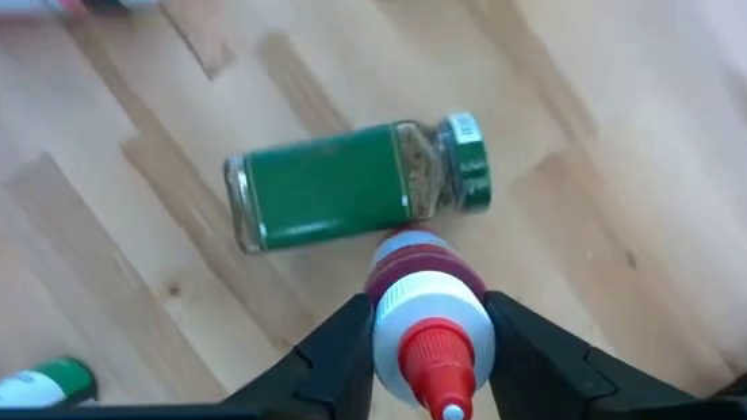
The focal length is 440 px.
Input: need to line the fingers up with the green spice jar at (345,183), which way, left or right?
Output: left
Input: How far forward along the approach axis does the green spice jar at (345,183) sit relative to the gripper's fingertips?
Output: 7.7 centimetres
